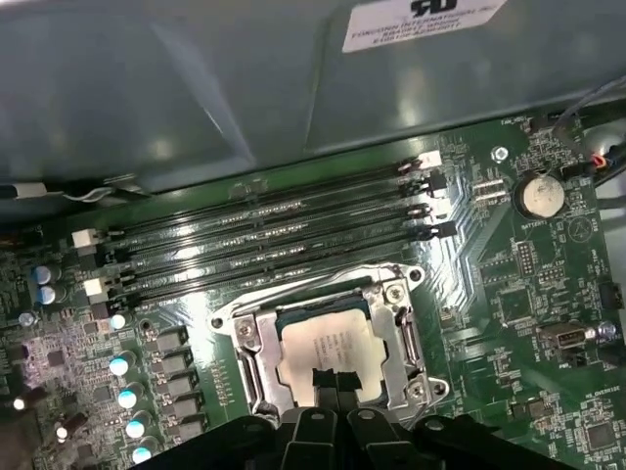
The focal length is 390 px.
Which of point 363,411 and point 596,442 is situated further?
point 596,442

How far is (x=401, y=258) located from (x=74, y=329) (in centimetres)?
15.5

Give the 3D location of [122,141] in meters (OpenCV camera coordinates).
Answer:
(-0.055, -0.028, 0.110)

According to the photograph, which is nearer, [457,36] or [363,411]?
[457,36]

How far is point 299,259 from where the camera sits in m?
0.180

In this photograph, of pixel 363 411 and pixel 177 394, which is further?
pixel 177 394

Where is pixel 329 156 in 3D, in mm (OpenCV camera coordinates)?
(7, -39, 179)

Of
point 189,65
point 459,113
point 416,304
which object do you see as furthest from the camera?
point 416,304

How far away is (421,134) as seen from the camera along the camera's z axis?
180 mm

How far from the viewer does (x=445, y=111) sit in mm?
152

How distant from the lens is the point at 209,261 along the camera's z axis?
0.583ft

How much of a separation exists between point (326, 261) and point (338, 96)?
0.089 meters

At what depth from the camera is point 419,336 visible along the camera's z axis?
0.185m

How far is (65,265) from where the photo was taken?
17.6 cm

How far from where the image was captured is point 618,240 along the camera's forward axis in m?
0.204

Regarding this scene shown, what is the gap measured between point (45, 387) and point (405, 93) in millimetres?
198

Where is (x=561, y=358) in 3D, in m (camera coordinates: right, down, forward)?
(0.123, 0.059, 0.189)

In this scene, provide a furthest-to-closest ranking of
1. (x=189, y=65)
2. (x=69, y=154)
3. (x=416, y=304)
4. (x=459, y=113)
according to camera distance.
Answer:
(x=416, y=304) > (x=459, y=113) > (x=69, y=154) > (x=189, y=65)

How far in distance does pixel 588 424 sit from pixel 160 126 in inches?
9.21

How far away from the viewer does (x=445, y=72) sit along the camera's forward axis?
10.5 centimetres

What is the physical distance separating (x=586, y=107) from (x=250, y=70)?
201 millimetres

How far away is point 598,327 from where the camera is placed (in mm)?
190

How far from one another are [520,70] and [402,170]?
0.220 feet
